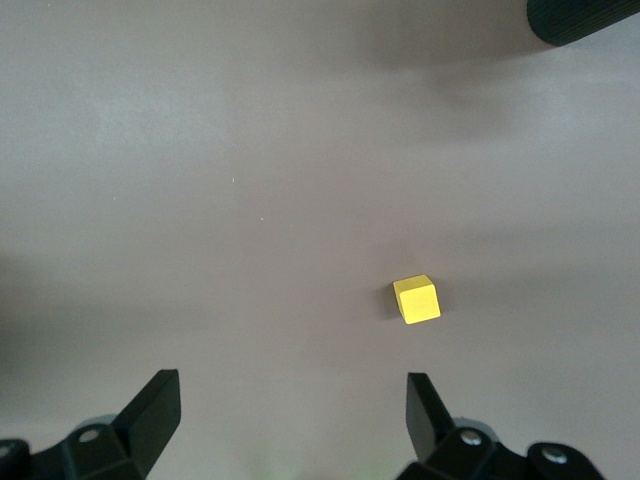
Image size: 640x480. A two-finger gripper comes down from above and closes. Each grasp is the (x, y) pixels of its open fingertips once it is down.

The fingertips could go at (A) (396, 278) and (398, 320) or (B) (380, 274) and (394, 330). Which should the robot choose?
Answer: A

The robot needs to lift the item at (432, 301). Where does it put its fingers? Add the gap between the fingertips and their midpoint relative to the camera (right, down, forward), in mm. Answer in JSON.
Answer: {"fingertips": [[390, 302], [438, 291]], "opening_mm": 72, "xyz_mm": [134, 80, 563]}

